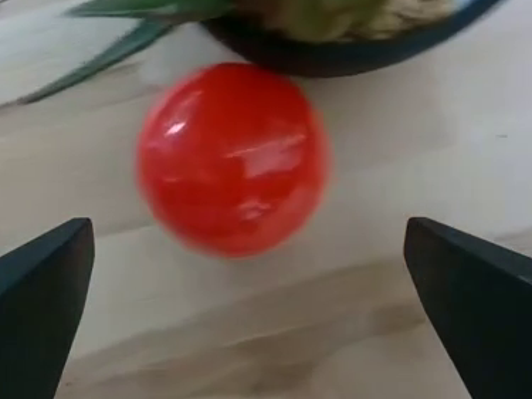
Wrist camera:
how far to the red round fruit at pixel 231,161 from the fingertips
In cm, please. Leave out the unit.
2.1

